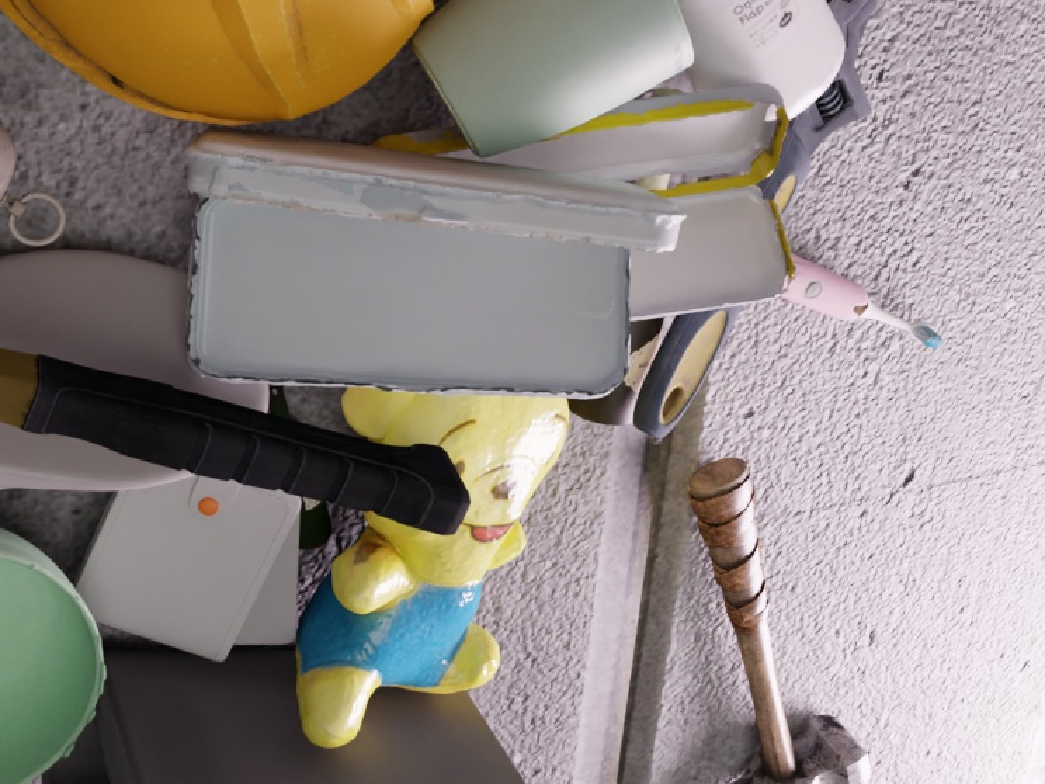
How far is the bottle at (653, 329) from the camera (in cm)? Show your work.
Edges: (677, 93), (593, 423)
True size ≈ 18.3 cm
Size in pixels = √((677 - 593)² + (423 - 93)²) = 341 px
Focal length ≈ 1290 px
Distance = focal length × true size / size in pixels = 1290 × 18.3 / 341 = 69.2 cm
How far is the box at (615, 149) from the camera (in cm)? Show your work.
Edges: (378, 146), (769, 87)
True size ≈ 19.5 cm
Size in pixels = √((769 - 378)² + (146 - 87)²) = 395 px
Distance = focal length × true size / size in pixels = 1290 × 19.5 / 395 = 63.7 cm
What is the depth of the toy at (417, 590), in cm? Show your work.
Edges: (404, 392), (335, 749)
True size ≈ 19.3 cm
Size in pixels = √((404 - 335)² + (749 - 392)²) = 364 px
Distance = focal length × true size / size in pixels = 1290 × 19.3 / 364 = 68.4 cm
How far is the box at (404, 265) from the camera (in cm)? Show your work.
Edges: (189, 187), (683, 221)
True size ≈ 21.7 cm
Size in pixels = √((683 - 189)² + (221 - 187)²) = 495 px
Distance = focal length × true size / size in pixels = 1290 × 21.7 / 495 = 56.6 cm
